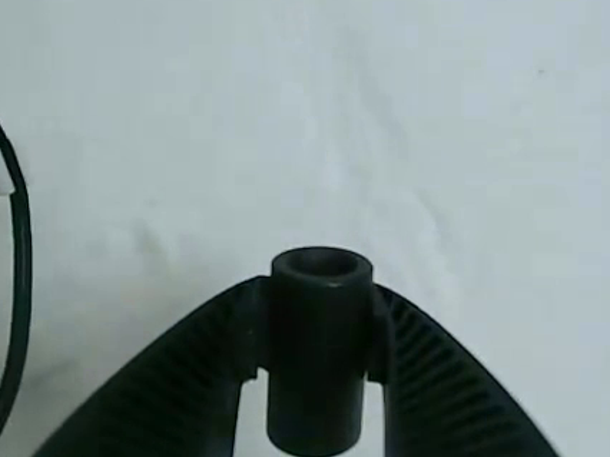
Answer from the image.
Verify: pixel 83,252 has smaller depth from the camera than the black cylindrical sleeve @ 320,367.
No
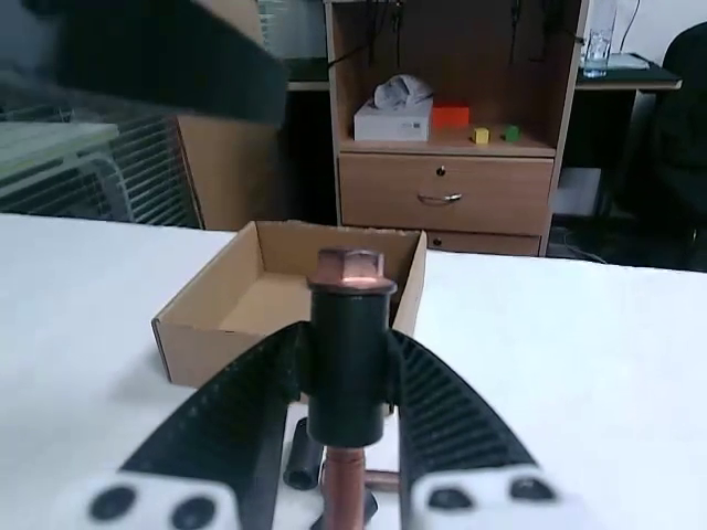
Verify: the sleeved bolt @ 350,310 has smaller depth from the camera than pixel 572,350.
Yes
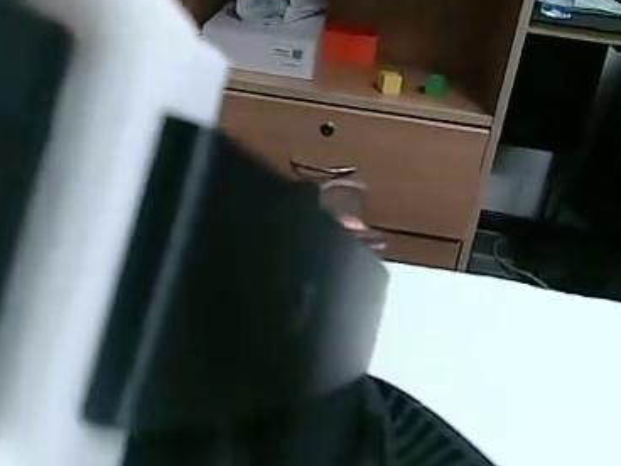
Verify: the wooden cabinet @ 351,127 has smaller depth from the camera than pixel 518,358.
No
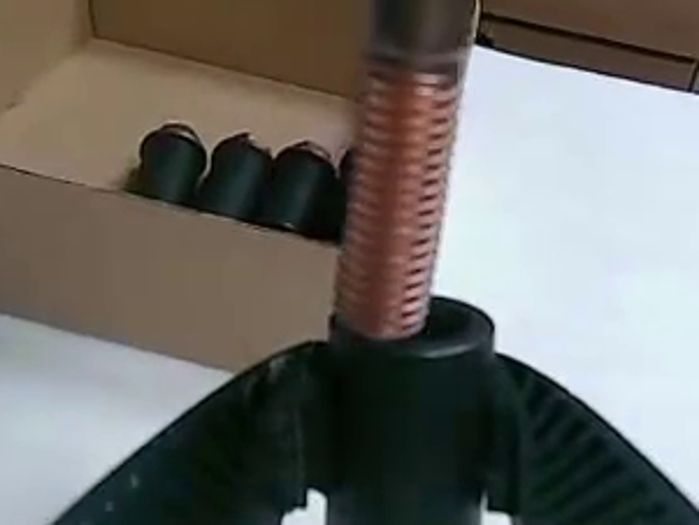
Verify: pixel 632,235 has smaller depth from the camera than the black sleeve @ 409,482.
No
